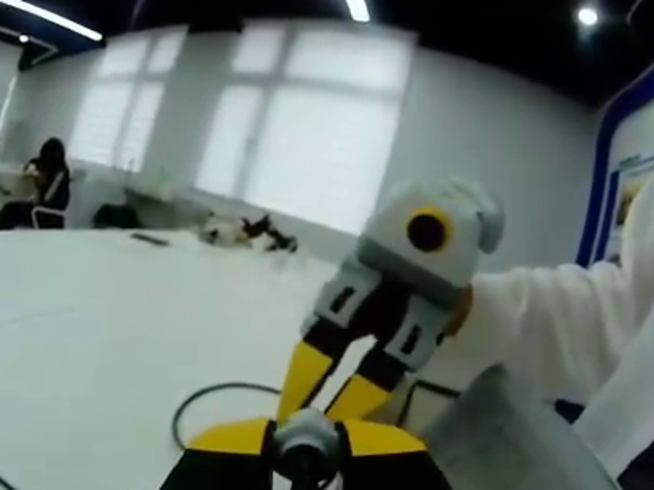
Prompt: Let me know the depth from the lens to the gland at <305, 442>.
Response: about 0.3 ft

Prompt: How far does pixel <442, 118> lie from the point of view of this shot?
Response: about 7.7 ft

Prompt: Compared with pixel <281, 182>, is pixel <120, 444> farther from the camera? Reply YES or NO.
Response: NO

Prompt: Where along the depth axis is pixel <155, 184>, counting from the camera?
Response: about 8.9 ft

